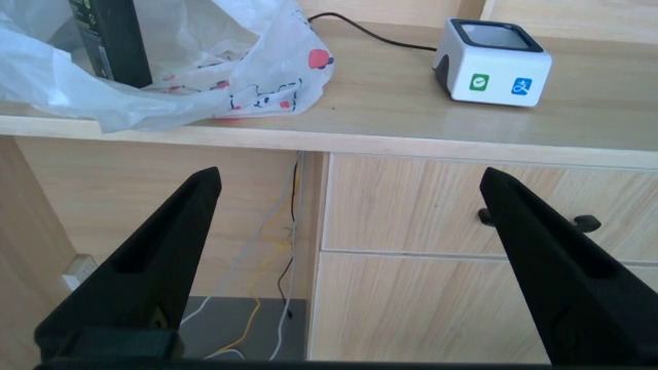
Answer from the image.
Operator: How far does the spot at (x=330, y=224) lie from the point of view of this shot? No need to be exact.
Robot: That's 363 millimetres.
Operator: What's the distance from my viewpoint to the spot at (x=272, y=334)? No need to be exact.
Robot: Depth: 1103 millimetres.
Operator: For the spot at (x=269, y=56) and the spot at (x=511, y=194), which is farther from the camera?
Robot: Looks like the spot at (x=269, y=56).
